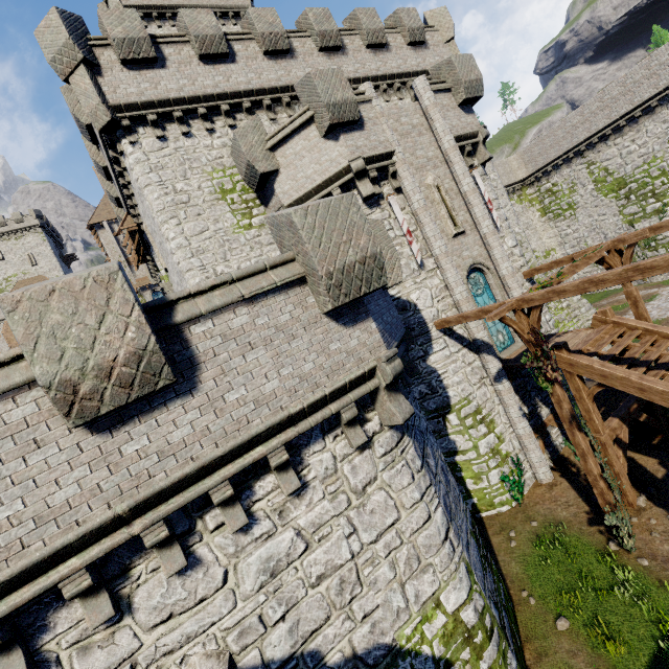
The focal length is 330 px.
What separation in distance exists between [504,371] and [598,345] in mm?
3115

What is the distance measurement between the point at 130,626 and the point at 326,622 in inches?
122

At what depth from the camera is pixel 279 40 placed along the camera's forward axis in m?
15.3

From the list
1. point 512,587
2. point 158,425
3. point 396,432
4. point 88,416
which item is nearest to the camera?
point 88,416

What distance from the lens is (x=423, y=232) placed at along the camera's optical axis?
43.0ft

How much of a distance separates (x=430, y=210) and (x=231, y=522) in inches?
476

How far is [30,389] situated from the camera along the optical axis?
4.41 m

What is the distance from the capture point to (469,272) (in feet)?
46.8

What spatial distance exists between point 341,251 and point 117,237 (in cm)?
4606

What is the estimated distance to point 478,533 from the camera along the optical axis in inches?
368

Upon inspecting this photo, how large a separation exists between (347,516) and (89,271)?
5.83 metres

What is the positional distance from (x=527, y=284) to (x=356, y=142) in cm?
981

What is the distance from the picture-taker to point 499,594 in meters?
8.62

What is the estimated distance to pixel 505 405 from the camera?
13281mm

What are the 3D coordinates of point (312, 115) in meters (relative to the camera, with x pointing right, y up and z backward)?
(-0.81, 7.85, -11.99)

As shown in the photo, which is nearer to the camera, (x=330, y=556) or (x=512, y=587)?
(x=330, y=556)

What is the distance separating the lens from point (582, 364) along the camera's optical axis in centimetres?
1020

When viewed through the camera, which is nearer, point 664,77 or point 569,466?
point 569,466

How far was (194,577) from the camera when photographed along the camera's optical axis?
521 centimetres

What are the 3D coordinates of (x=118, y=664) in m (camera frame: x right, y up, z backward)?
(-3.04, -4.64, -4.71)

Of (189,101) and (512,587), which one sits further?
(189,101)

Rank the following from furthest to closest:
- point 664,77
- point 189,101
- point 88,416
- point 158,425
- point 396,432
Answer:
1. point 664,77
2. point 189,101
3. point 396,432
4. point 158,425
5. point 88,416

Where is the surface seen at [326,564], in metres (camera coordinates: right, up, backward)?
(-0.14, -4.14, -6.01)
